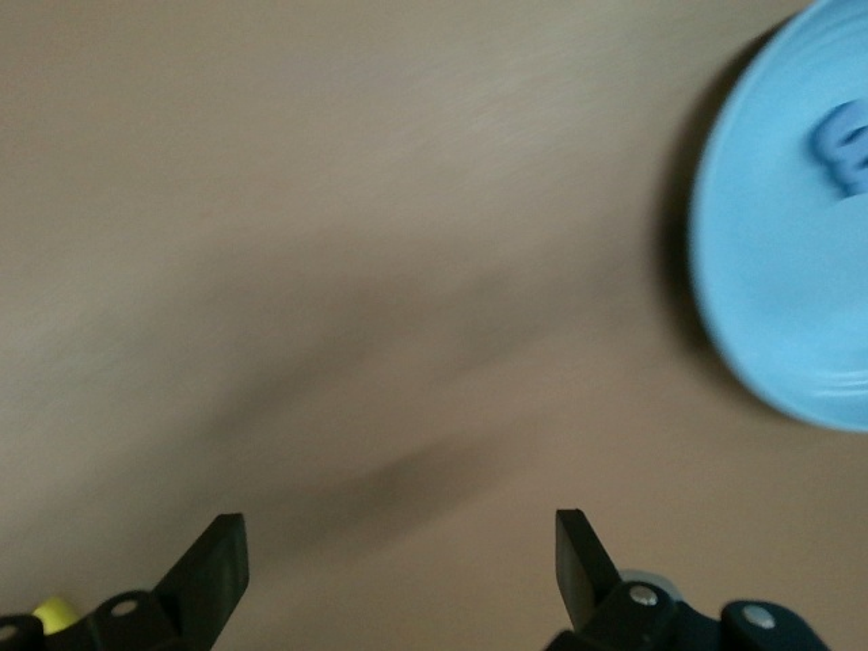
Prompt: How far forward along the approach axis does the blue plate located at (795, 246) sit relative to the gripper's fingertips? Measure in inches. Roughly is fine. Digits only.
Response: 3

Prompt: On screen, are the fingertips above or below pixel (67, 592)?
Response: above

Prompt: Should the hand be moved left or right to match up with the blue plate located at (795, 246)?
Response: right

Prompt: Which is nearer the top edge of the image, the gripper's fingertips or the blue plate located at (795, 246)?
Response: the blue plate located at (795, 246)

